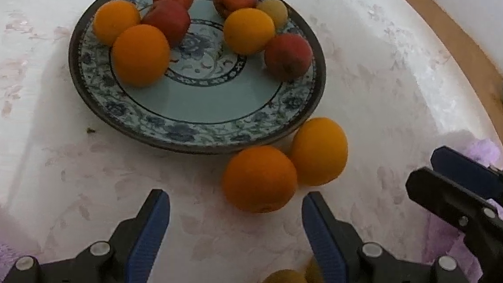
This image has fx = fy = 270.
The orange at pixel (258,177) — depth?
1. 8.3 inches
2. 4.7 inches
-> 2.
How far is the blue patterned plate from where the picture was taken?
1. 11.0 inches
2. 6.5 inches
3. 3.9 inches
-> 2.
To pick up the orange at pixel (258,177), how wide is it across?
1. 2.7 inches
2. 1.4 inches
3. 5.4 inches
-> 2.
